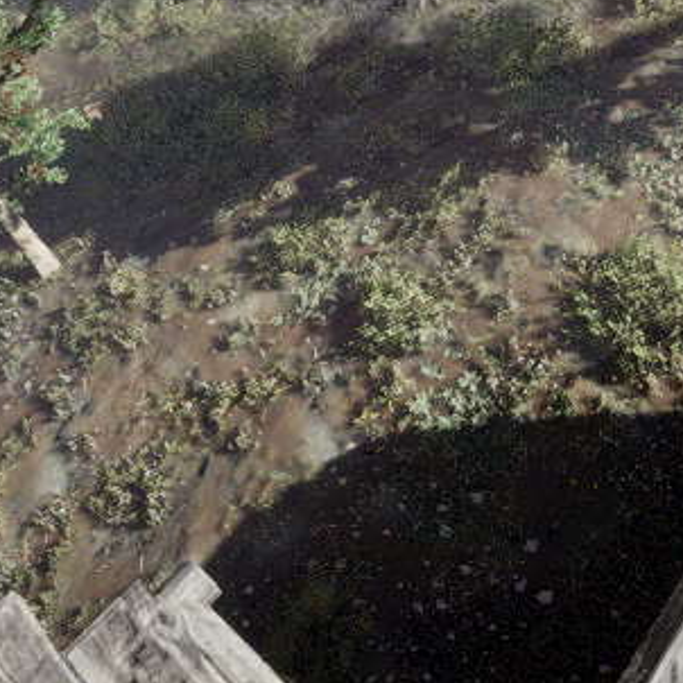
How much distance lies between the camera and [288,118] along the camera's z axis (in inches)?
497

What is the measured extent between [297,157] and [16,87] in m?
4.14

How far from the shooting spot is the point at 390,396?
8852mm

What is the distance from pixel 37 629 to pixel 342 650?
360cm

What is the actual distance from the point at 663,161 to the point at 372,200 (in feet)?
14.2

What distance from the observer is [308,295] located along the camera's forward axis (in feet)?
33.6

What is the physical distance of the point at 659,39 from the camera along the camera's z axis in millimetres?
10986

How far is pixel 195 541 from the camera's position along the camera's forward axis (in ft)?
28.5

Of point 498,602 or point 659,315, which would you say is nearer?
point 498,602

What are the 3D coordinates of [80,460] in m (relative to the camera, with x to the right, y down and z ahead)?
(-3.17, 1.38, 10.04)

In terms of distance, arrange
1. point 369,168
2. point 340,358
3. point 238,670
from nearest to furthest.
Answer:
point 238,670 < point 340,358 < point 369,168

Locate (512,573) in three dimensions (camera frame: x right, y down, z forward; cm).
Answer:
(175, 227, 746)

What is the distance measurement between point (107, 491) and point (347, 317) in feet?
11.6

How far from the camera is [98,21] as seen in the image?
16.5m

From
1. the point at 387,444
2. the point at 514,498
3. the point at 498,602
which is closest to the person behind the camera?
the point at 498,602

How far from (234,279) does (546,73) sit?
6.10 m

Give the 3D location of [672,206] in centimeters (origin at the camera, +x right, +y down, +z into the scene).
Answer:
(453, -183, 918)

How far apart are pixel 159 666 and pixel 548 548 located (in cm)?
448

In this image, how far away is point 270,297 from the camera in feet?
34.3

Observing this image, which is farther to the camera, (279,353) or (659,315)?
(279,353)

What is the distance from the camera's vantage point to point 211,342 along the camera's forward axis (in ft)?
33.9

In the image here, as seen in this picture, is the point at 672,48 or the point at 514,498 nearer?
the point at 514,498

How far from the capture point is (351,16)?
14.1 meters
